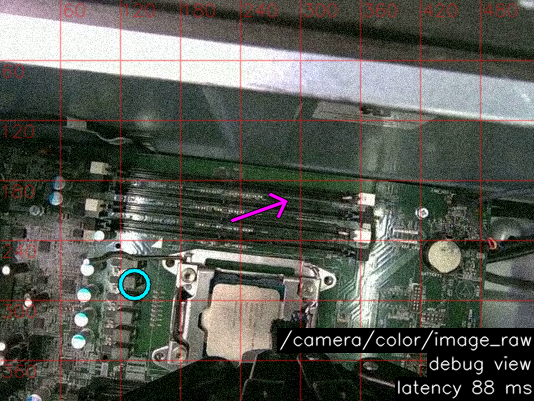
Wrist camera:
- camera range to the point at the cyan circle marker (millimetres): 190
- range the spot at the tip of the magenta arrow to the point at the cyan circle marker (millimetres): 100
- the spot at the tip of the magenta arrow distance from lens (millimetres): 197
